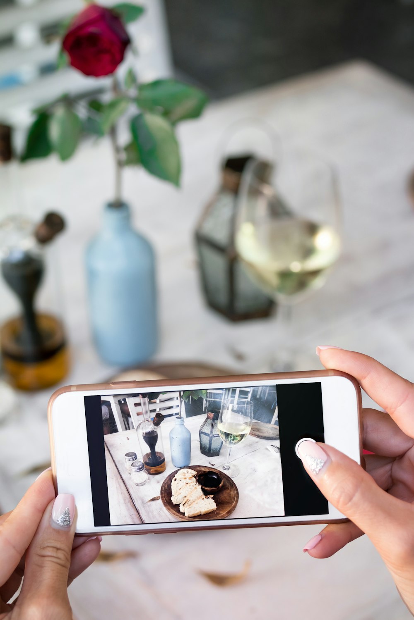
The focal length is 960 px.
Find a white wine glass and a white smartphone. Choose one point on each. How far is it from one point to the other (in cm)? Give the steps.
White wine glass: pixel (288, 234), depth ≈ 70.4 cm
White smartphone: pixel (199, 449), depth ≈ 50.4 cm
Difference in the image plane ≈ 14.4 cm
Depth difference = 70.4 - 50.4 = 20.0 cm
Distance = √(difference in the image plane² + depth difference²) = √(14.4² + 20.0²) = 24.6 cm
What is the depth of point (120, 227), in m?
0.658
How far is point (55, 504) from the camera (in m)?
0.499
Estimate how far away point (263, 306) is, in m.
0.736
